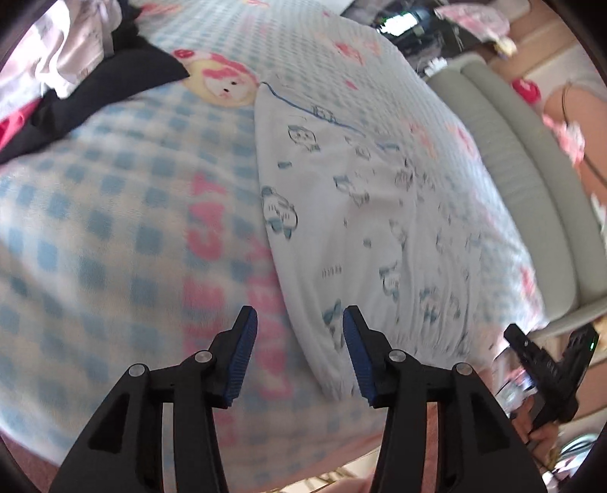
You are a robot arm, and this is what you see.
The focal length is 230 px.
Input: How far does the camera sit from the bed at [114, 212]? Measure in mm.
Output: 100 mm.
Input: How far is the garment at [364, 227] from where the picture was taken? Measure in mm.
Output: 211 mm.
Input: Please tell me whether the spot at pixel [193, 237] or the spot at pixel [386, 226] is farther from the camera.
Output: The spot at pixel [386, 226].
